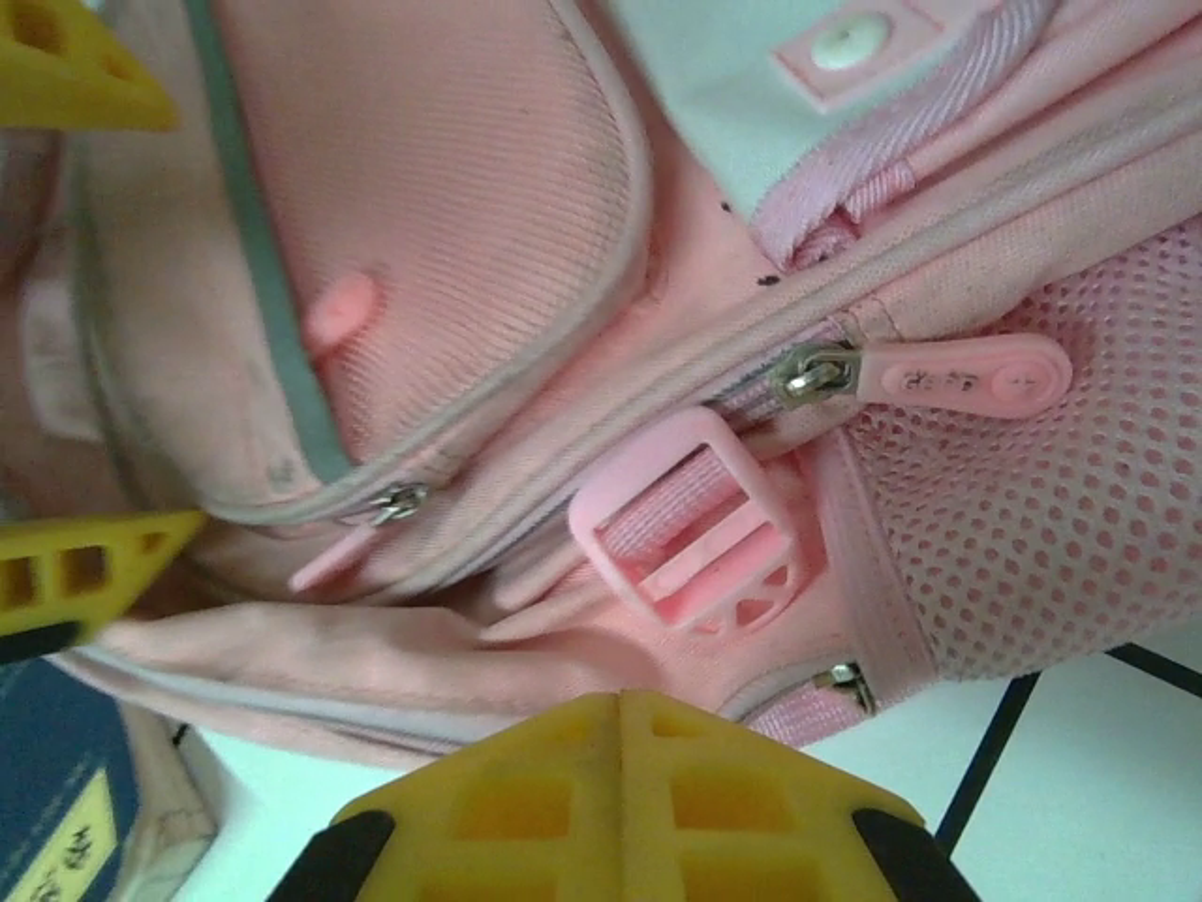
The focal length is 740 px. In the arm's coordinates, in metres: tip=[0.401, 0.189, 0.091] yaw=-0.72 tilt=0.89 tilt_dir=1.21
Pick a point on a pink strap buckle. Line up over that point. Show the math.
Pink strap buckle: at (686, 528)
Where the gripper would land: (690, 730)
Error right in the picture ≈ 0.003 m
Error up in the picture ≈ 0.032 m
Picture right, in the arm's axes = (cos(yaw), sin(yaw)) = (cos(-0.72), sin(-0.72)) = (0.752, -0.659)
Picture up, in the arm's axes = (-sin(yaw), cos(yaw)) = (0.659, 0.752)
Move = error right × picture right + error up × picture up = 0.003 × (0.752, -0.659) + 0.032 × (0.659, 0.752) = (0.023, 0.022) m
Goal = tip + move = (0.401, 0.189) + (0.023, 0.022) = (0.424, 0.211) m
Length of the move = √(0.023² + 0.022²) = 0.032 m
Lined up already (within 0.02 m)? 0.032 ≥ 0.02, so no
